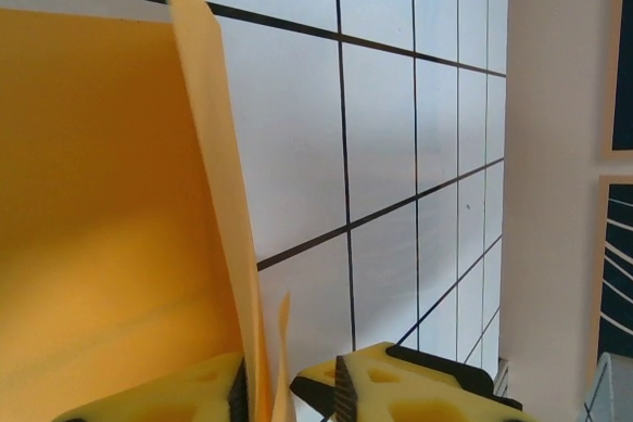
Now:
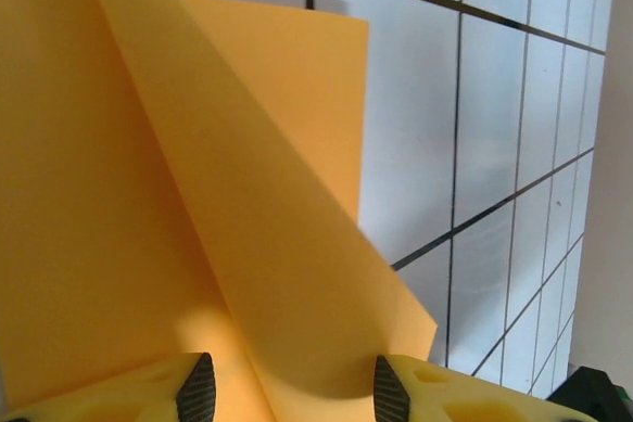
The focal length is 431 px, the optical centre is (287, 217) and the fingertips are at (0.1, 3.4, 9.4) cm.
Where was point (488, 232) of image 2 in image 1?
[389, 229]
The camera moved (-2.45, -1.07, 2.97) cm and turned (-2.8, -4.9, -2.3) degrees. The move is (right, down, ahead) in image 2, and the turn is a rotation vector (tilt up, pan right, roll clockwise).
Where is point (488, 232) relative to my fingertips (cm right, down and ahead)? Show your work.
In image 1: (389, 229)
Lens distortion: small
Without the rotation = (389, 229) rotated by (2.8, 4.9, 2.3) degrees = (429, 213)
Parallax in x = 429 − 488 = -59 px
Pixels from centre = 429 − 287 = 142 px
Depth = (focal length × move right − pixels from centre × move ahead) ÷ parallax = (431 × (-2.45) − 142 × 2.97) ÷ (-59) = (-1055.95 − 421.74) ÷ (-59) = -1477.69 ÷ (-59) = 25.0 cm
Right of the camera = (x − centre x) × depth ÷ focal length = (488 − 287) × 25.0 ÷ 431 = 11.7 cm
Down from the camera = (y − centre y) × depth ÷ focal length = (232 − 217) × 25.0 ÷ 431 = 0.9 cm
From the fingertips = (right, down, depth) − fingertips = (11.7, 0.9, 25.0) − (0.1, 3.4, 9.4) = (11.6, -2.5, 15.6) cm
If I closed now, would that point be between the fingertips? no
